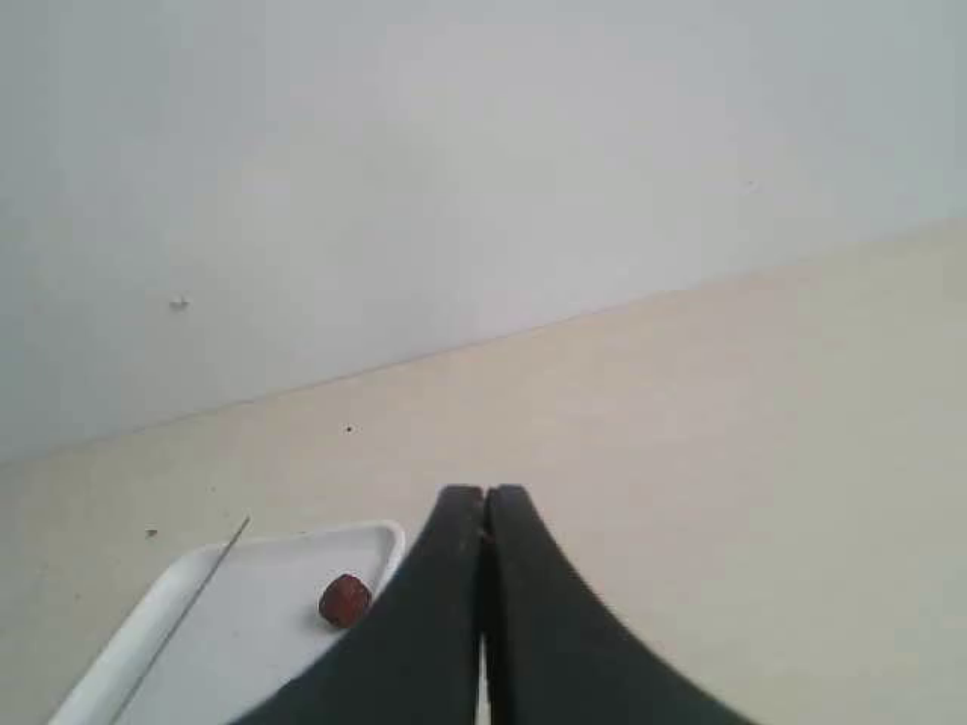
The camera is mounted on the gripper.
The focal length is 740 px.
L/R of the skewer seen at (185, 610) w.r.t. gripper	left
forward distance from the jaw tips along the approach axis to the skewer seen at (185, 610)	29.6cm
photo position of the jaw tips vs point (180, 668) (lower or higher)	higher
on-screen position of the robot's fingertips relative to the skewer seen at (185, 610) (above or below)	above
